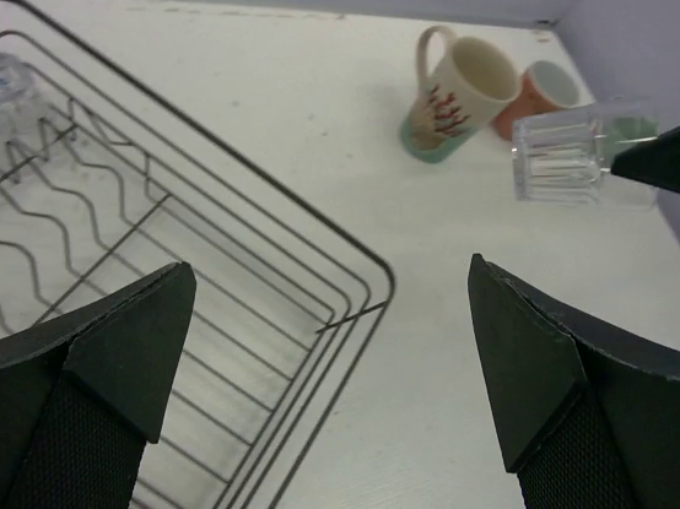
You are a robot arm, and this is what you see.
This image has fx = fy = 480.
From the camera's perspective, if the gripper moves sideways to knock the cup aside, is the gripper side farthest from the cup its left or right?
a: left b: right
a: left

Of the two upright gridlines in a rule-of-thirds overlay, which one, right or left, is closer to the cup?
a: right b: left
a: right

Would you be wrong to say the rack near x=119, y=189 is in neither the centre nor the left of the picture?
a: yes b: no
a: yes

